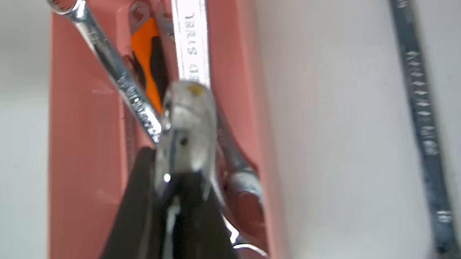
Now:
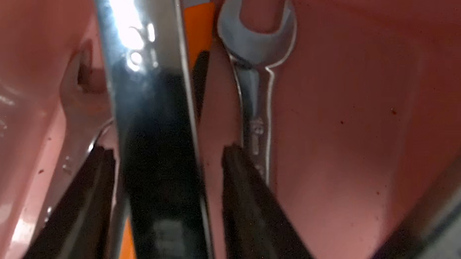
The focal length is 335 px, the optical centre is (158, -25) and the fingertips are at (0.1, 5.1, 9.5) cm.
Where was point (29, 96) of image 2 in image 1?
[107, 88]
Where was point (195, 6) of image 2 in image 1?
[141, 24]
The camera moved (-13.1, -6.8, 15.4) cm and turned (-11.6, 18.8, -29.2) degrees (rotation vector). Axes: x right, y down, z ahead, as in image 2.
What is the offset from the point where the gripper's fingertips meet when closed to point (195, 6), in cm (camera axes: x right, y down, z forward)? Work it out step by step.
Same point in image 1: (141, 24)
Lens distortion: small
With the camera's turn undone = (141, 24) rotated by (11.6, -18.8, 29.2) degrees = (23, -86)
Parallax in x = 23 − 195 = -172 px
Pixels from centre = 23 − 158 = -135 px
Depth = (focal length × move right − pixels from centre × move ahead) / parallax = (335 × (-13.1) − (-135) × 15.4) / (-172) = (-4388.5 − (-2079)) / (-172) = -2309.5 / (-172) = 13.4 cm
Right of the camera = (x − centre x) × depth / focal length = (195 − 158) × 13.4 / 335 = 1.5 cm
Down from the camera = (y − centre y) × depth / focal length = (6 − (-25)) × 13.4 / 335 = 1.2 cm
From the fingertips = (right, down, depth) − fingertips = (1.5, 1.2, 13.4) − (0.1, 5.1, 9.5) = (1.4, -3.9, 3.9) cm
Between the fingers? no
